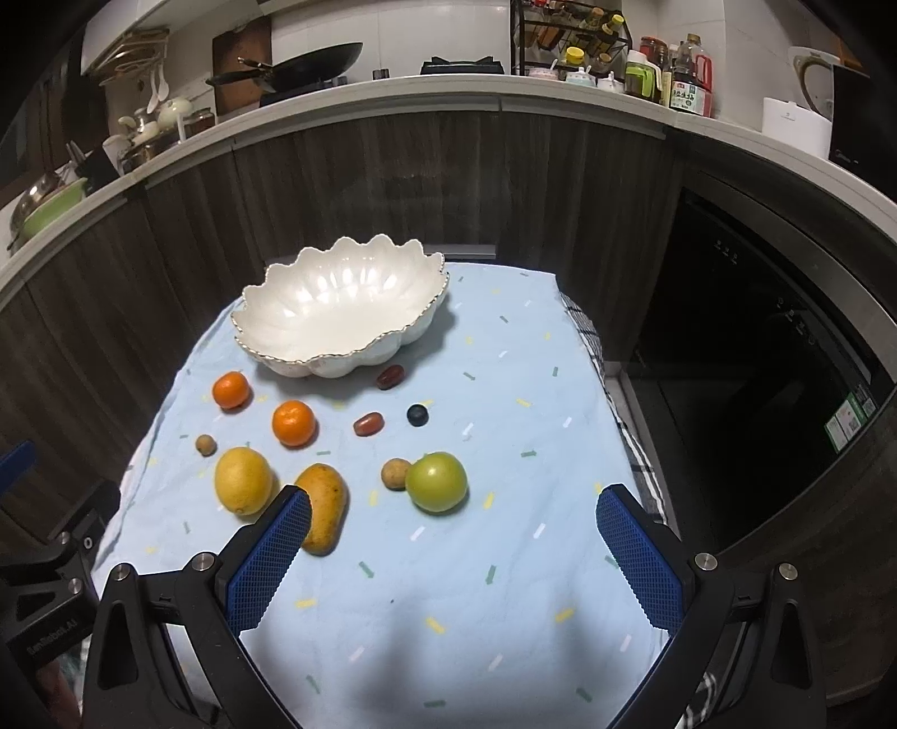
3 cm wide hole, the green apple pass or not
1) No
2) Yes
1) No
Which is closer to the camera if you compare the white scalloped bowl and the mango?
1) the white scalloped bowl
2) the mango
2) the mango
What is the distance between the green apple @ column 436, row 481 and the white scalloped bowl @ column 342, row 312, measured point to point?
1) 8.0 cm
2) 62.4 cm
3) 15.9 cm
4) 31.5 cm
4) 31.5 cm
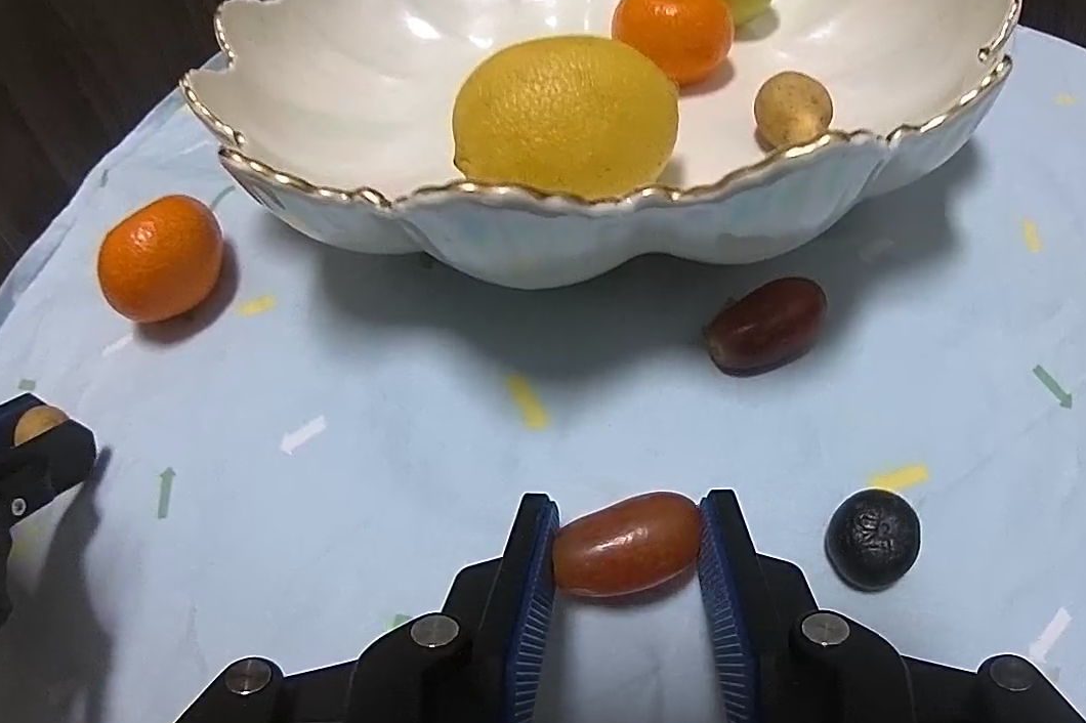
Which is closer to the camera if you compare the black round fruit @ column 876, row 544 and the white scalloped bowl?
1) the white scalloped bowl
2) the black round fruit
2) the black round fruit
What is the distance between the white scalloped bowl @ column 329, row 71 and the lemon @ column 564, row 116, measured point to point?
1) 25.3 cm
2) 45.6 cm
3) 7.8 cm
4) 14.1 cm
4) 14.1 cm
